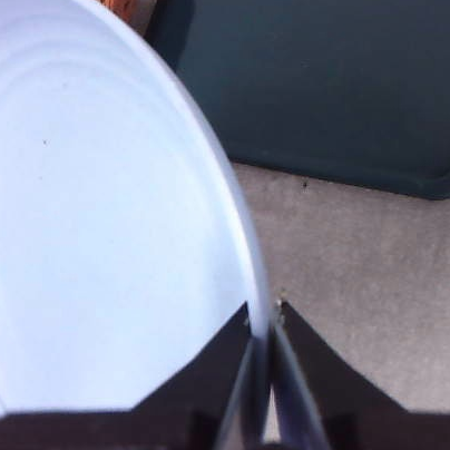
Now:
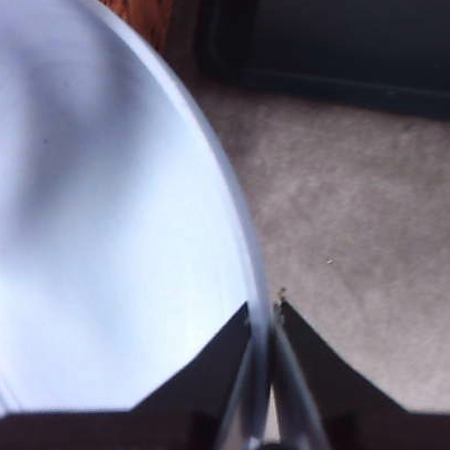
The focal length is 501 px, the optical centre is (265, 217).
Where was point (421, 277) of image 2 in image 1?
[279, 280]
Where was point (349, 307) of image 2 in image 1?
hidden
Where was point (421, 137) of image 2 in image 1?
[283, 184]
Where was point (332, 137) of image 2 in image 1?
hidden
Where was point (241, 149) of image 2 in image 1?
hidden
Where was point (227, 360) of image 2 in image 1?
on the gripper
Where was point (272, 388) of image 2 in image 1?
on the gripper
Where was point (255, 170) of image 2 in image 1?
hidden
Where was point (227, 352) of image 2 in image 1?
on the gripper
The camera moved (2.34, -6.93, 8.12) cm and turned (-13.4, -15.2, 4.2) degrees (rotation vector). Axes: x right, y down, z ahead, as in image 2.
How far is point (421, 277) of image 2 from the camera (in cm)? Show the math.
Match in image 1: (279, 280)
Lens distortion: small
Without the rotation = (279, 280) rotated by (13.4, 15.2, -4.2) degrees = (417, 156)
Shift in y = 156 − 277 = -121 px
Pixels from centre = 156 − 217 = -61 px
Depth = (focal length × move down − pixels from centre × move ahead) ÷ shift = (501 × (-6.93) − (-61) × 8.12) ÷ (-121) = (-3471.93 − (-495.32)) ÷ (-121) = -2976.61 ÷ (-121) = 24.6 cm
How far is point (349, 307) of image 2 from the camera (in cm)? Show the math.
Match in image 1: hidden, so can't triangulate
Depth by eye ≈ 26.2 cm
